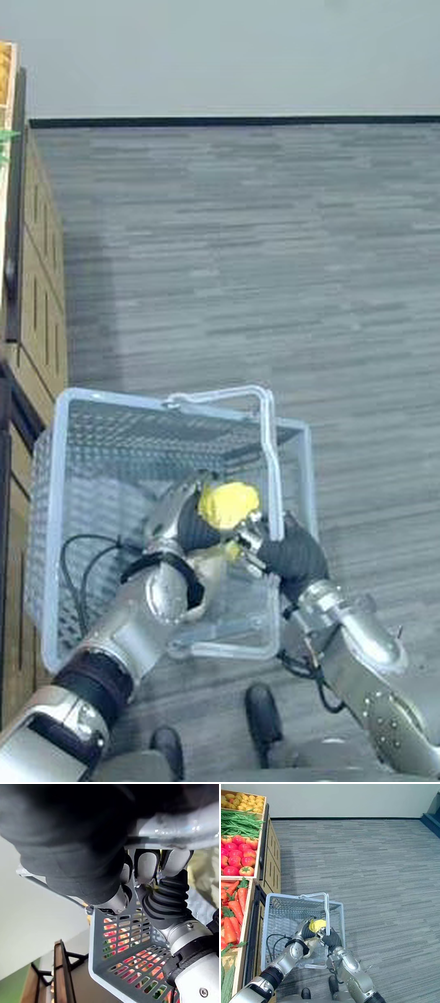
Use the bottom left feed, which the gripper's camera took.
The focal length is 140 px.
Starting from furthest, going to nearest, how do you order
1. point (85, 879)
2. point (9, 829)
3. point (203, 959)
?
point (203, 959) → point (85, 879) → point (9, 829)

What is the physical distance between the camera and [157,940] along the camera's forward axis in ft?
1.235

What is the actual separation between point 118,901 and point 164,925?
8.4 cm

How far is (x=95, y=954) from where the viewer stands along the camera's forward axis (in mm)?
299

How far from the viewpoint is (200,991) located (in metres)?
0.090

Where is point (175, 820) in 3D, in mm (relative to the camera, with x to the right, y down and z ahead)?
(30, -33, 61)

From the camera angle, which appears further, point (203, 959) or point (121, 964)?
point (121, 964)

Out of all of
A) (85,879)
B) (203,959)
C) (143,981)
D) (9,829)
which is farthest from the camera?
(143,981)

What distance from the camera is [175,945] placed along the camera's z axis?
0.136 metres

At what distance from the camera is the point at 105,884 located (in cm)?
7.7

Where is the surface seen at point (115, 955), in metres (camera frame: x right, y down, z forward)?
(0.014, 0.150, 0.328)

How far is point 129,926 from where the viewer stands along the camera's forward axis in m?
0.347

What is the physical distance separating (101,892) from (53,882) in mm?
26

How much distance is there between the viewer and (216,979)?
87 mm

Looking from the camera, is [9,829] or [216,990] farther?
[216,990]

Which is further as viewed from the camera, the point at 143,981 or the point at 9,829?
the point at 143,981

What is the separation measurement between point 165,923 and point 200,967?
0.065 metres

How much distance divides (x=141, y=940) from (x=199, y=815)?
35.3 cm

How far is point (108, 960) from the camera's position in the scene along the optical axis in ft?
1.038

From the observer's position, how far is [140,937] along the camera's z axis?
1.196 feet

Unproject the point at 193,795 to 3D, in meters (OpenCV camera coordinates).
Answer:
(0.034, -0.040, 0.055)

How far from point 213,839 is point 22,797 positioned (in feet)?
0.240
